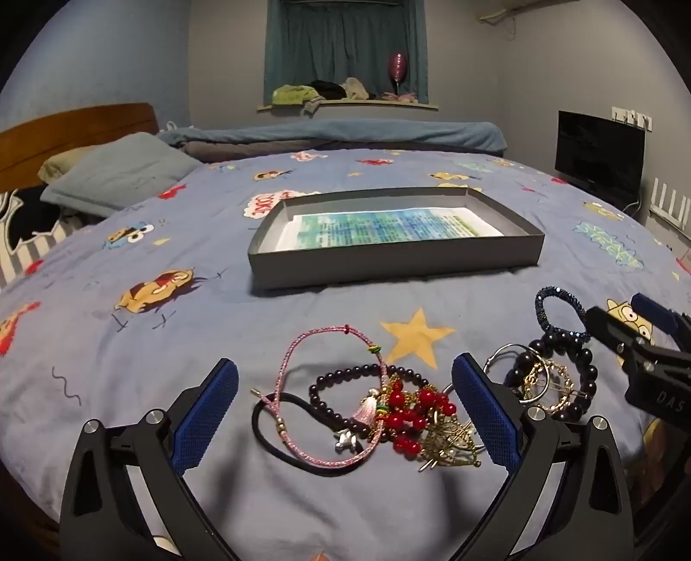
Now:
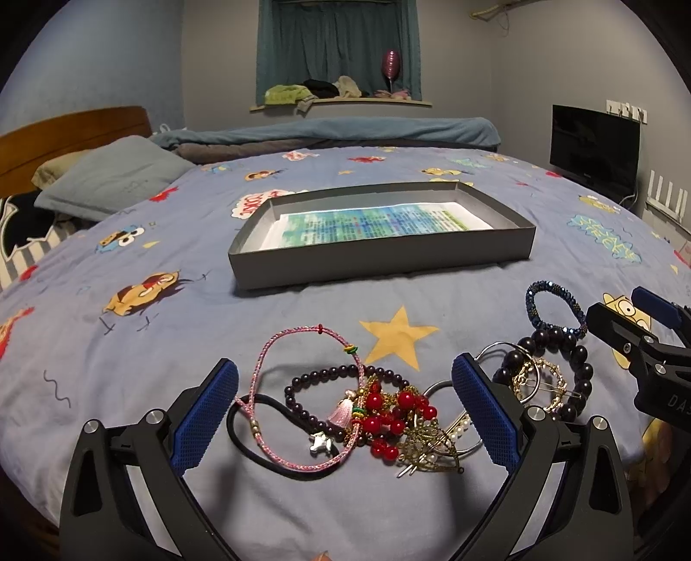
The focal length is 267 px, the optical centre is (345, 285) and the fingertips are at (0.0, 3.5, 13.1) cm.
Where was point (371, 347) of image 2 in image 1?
[391, 347]
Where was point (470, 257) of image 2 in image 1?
[483, 263]
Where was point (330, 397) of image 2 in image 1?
[353, 395]
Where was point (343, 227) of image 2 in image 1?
[357, 229]
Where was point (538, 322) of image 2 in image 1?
[547, 325]
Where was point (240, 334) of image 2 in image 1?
[259, 333]
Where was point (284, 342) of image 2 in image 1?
[308, 342]
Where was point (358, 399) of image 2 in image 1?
[381, 397]
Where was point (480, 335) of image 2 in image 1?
[493, 337]
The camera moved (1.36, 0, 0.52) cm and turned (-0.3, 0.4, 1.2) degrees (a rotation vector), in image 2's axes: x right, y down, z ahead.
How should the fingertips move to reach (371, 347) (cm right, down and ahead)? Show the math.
Match in image 1: (391, 347)
Lens distortion: too large to triangulate
Depth ≈ 16.5 cm
Right of the camera ≈ 1.6 cm
Down from the camera ≈ 4.0 cm
From the fingertips = (right, down, depth) − fingertips = (1.6, 4.0, 16.5) − (0.0, 3.5, 13.1) = (1.6, 0.5, 3.4) cm
Between the fingers? no
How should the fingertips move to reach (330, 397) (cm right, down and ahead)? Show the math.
Match in image 1: (353, 395)
Lens distortion: too large to triangulate
Depth ≈ 14.0 cm
Right of the camera ≈ -0.9 cm
Down from the camera ≈ 6.3 cm
From the fingertips = (right, down, depth) − fingertips = (-0.9, 6.3, 14.0) − (0.0, 3.5, 13.1) = (-0.9, 2.8, 0.9) cm
Between the fingers? no
